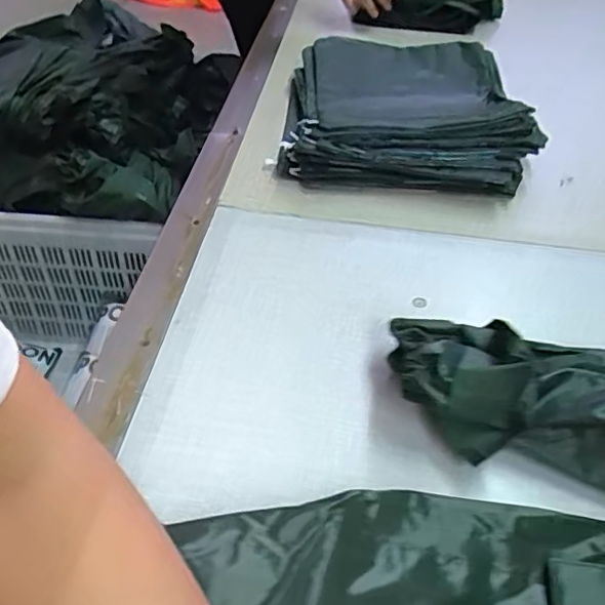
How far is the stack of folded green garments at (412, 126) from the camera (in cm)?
83.4
